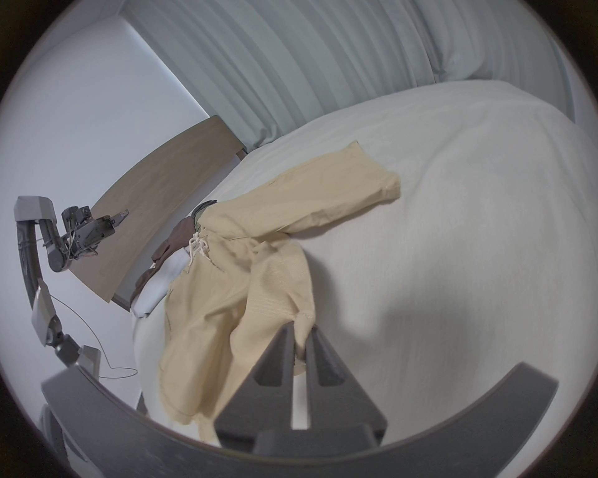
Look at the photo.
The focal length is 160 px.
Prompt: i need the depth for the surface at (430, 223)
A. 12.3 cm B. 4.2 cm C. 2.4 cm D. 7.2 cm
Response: A

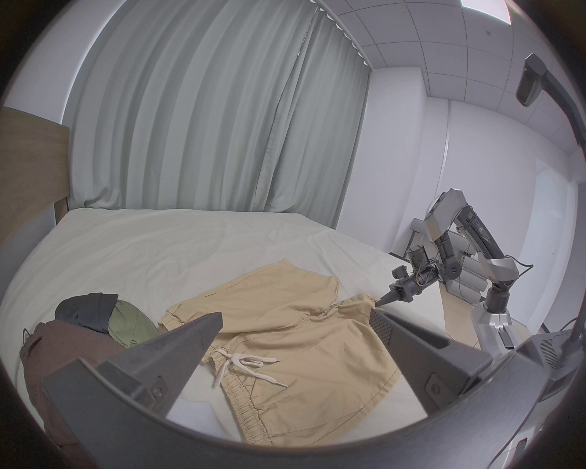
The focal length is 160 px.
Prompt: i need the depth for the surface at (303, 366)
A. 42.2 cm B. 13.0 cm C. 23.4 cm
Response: C

